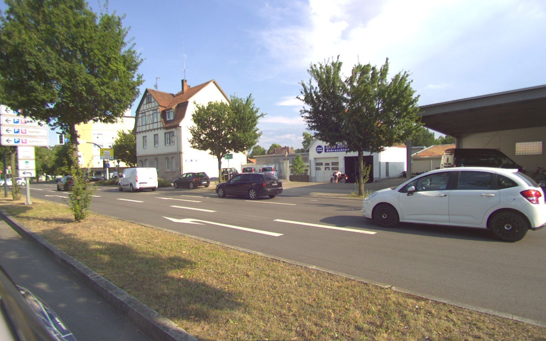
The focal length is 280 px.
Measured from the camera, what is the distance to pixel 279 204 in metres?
12.8

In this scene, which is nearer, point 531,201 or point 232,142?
point 531,201

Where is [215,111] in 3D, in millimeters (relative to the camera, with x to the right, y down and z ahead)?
(-4293, -4535, 22671)

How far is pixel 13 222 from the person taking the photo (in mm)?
8294

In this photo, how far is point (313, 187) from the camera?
73.5 feet

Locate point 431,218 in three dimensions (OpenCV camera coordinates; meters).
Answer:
(3.78, 1.10, 6.59)

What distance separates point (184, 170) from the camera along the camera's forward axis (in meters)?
32.2

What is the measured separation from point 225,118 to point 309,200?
10538mm

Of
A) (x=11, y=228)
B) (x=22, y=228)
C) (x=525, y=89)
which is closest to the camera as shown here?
(x=22, y=228)

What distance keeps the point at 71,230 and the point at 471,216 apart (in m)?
9.18

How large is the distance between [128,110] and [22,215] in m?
5.07

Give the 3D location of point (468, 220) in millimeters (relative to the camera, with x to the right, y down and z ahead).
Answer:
(4320, 1069, 6139)

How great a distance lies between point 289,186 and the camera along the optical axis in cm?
1460

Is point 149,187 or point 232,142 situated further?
point 232,142

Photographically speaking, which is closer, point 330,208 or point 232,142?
point 330,208

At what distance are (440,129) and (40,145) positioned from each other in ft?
90.7

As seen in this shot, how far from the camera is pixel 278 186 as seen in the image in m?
14.0

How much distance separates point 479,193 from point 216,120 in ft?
68.3

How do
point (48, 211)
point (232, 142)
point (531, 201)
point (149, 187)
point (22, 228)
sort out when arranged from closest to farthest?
point (531, 201) < point (22, 228) < point (48, 211) < point (149, 187) < point (232, 142)

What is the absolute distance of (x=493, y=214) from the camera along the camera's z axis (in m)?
5.83

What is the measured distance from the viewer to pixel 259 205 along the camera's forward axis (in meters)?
12.3

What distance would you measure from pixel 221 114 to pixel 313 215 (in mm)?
14347

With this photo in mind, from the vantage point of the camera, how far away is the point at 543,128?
27.2 m
